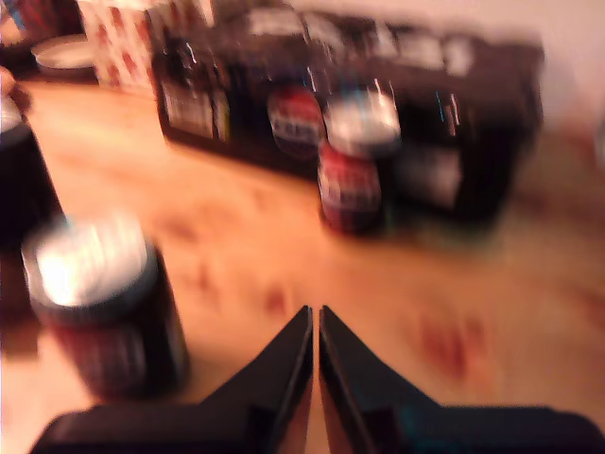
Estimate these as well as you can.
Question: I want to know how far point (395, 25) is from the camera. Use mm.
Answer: 533 millimeters

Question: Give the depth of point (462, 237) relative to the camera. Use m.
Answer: 0.404 meters

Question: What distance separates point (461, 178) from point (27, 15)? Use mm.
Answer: 735 millimeters

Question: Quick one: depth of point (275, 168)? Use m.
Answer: 0.458 meters

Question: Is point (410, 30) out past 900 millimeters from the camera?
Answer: no

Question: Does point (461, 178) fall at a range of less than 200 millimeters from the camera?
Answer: no

